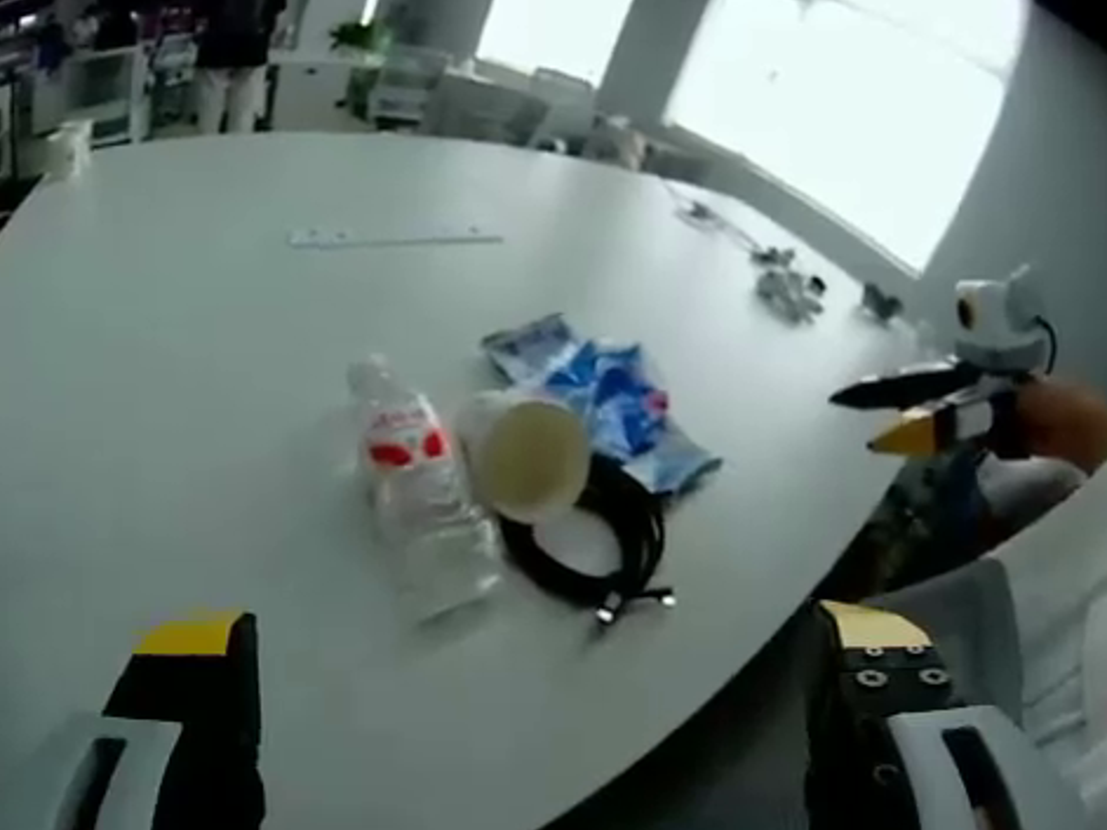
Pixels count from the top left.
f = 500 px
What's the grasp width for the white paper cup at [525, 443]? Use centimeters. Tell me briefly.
The real width of the white paper cup at [525, 443] is roughly 7.0 centimeters.
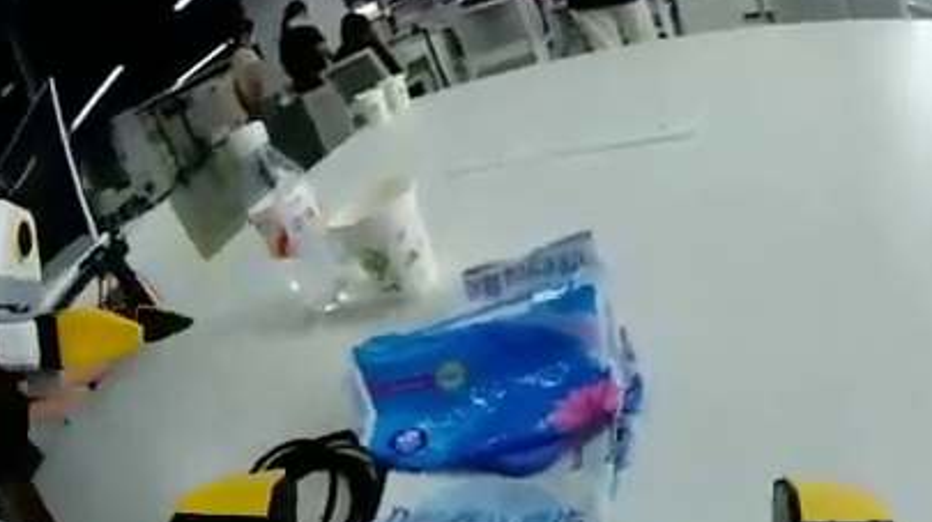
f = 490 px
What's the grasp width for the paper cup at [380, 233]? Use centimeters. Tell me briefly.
The real width of the paper cup at [380, 233] is roughly 6.4 centimeters.
